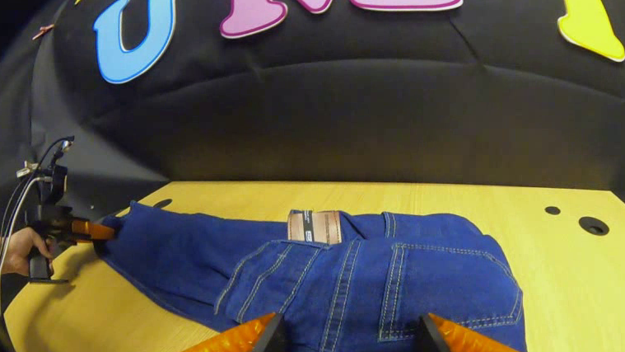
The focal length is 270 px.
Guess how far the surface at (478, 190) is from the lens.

15.5 in from the camera.

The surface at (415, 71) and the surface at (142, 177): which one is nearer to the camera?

The surface at (415, 71), I think.

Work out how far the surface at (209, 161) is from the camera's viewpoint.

That's 23.7 in.

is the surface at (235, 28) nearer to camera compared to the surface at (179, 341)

no

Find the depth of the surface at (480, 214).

Estimated at 13.0 in.

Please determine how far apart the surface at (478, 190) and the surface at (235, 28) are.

Estimated: 20.3 in.

